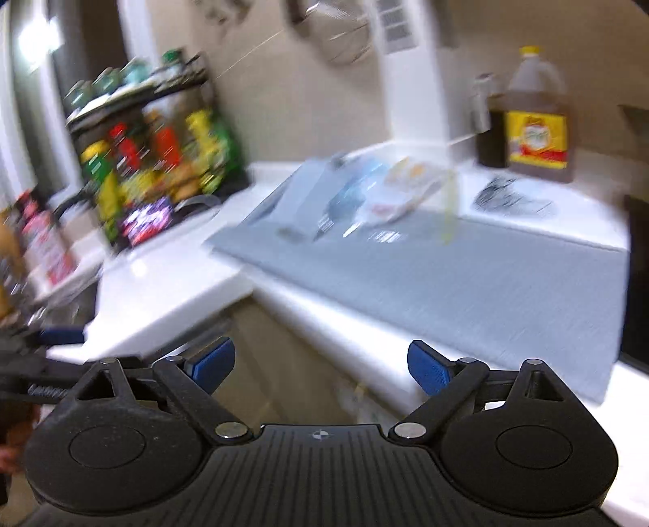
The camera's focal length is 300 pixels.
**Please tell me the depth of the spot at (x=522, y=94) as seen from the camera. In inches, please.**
Around 15.2 in.

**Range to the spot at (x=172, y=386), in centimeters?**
Around 7.2 cm.

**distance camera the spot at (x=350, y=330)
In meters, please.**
Around 0.247 m.

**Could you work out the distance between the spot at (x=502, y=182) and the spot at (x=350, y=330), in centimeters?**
Around 34.1 cm.

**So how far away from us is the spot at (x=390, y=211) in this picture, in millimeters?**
Around 382 mm.

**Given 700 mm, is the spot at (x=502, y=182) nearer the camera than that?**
Yes.

